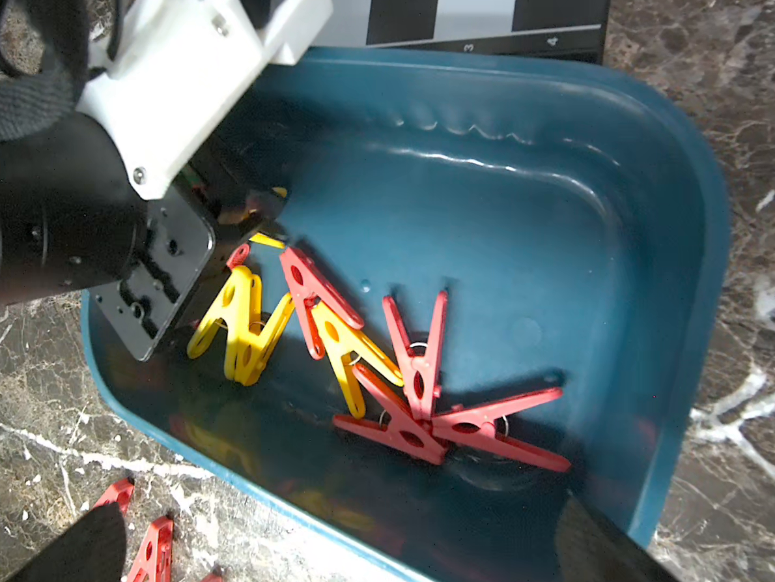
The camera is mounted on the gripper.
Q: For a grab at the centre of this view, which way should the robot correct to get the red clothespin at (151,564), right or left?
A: left
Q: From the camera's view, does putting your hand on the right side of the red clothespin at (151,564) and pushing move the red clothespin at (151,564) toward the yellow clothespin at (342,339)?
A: no
